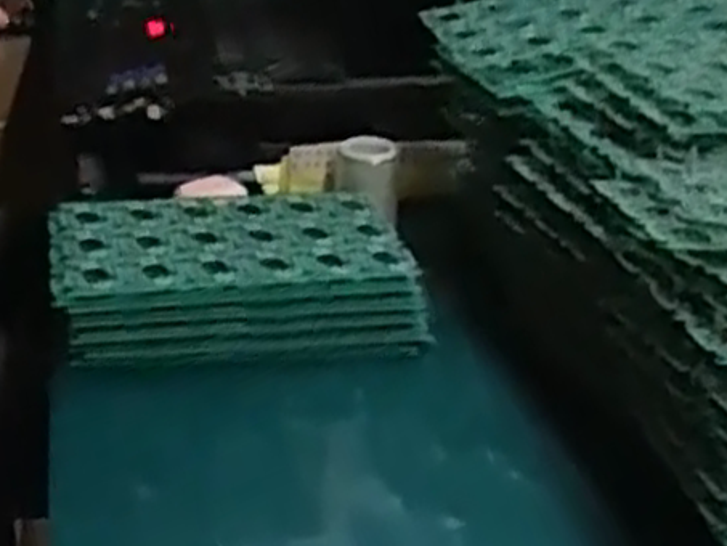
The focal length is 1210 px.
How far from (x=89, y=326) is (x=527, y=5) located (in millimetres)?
355

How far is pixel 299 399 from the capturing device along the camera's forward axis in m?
0.676

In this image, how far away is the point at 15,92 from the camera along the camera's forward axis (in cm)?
158.8

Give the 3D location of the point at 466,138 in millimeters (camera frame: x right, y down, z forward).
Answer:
(76, -99, 899)

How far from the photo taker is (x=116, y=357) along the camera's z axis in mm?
679

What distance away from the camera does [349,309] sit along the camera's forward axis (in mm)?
709

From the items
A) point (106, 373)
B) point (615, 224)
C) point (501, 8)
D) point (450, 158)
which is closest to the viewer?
point (615, 224)

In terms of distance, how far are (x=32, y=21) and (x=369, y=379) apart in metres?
1.073

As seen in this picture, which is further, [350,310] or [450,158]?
[450,158]

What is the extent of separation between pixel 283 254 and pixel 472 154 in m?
0.226

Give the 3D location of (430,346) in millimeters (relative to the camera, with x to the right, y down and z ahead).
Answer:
(39, 43, 720)

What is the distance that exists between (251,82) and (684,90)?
1.281 feet

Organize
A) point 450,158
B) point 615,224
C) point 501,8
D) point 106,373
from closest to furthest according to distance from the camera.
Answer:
point 615,224 → point 106,373 → point 501,8 → point 450,158

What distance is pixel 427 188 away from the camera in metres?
0.888

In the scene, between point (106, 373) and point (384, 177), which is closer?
point (106, 373)

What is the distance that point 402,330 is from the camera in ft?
2.355

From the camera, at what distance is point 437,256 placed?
2.814 ft

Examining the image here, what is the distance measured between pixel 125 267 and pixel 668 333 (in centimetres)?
30.4

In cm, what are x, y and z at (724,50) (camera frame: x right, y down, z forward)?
(20.0, -12.4, 68.2)

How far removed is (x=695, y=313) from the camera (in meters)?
0.516

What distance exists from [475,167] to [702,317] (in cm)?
38.3

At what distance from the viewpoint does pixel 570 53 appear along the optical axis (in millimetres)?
739

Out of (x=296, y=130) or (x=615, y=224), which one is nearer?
(x=615, y=224)
